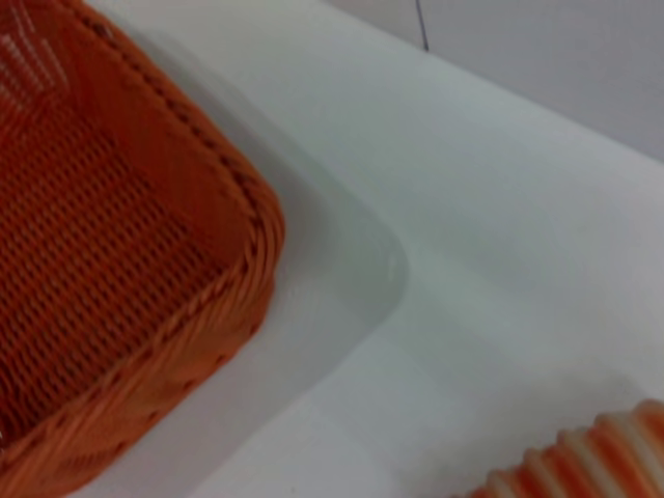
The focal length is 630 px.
Input: Hey, which is nearer the camera, the surface at (x=543, y=340) or the surface at (x=109, y=411)?
Output: The nearer one is the surface at (x=109, y=411).
Input: Need depth of the surface at (x=391, y=350) from the camera. A rough figure will do.
Output: The depth is 296 mm.
Input: Distance from camera: which is greater, the surface at (x=631, y=223) or the surface at (x=481, y=109)?
Output: It would be the surface at (x=481, y=109).
